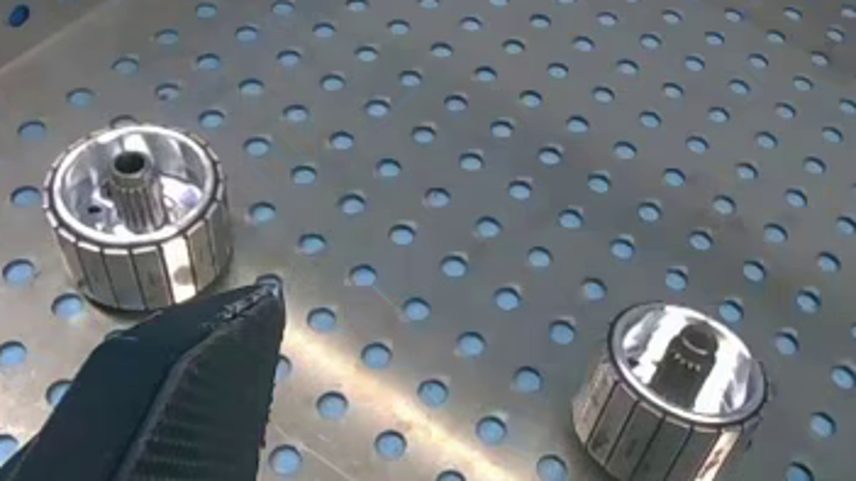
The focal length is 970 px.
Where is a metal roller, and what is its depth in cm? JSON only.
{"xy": [132, 194], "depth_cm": 21.8}
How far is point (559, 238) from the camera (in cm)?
26.8
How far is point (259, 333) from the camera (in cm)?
9.5
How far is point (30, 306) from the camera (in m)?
0.224
